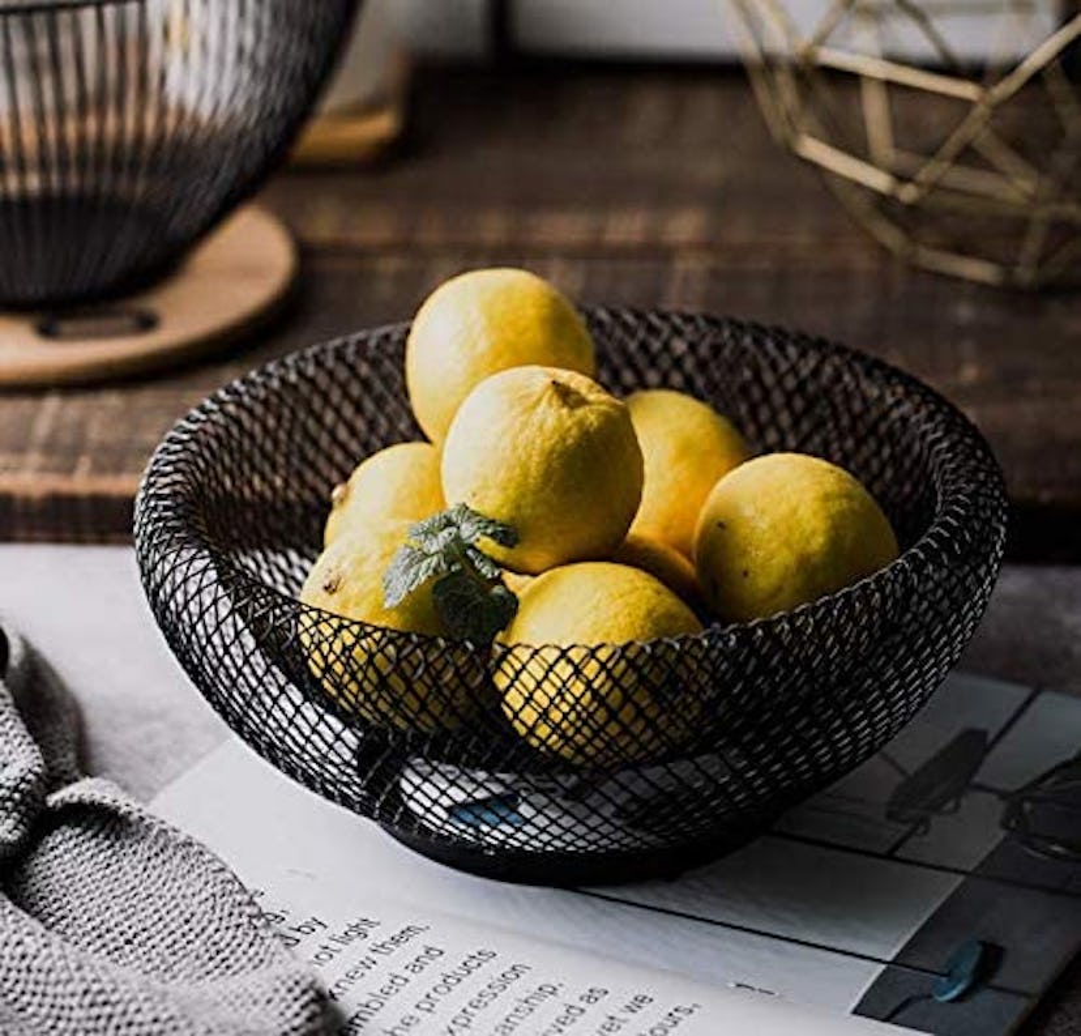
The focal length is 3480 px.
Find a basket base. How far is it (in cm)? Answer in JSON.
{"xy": [576, 866], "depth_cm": 112.4}
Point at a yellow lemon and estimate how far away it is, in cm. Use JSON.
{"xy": [545, 464], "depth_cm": 108.3}
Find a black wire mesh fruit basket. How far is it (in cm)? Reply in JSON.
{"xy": [658, 695], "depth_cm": 105.1}
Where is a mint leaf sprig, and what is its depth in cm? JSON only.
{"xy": [456, 572], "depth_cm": 106.7}
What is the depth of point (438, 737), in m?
1.08
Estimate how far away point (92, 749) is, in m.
1.23
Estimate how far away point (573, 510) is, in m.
1.09
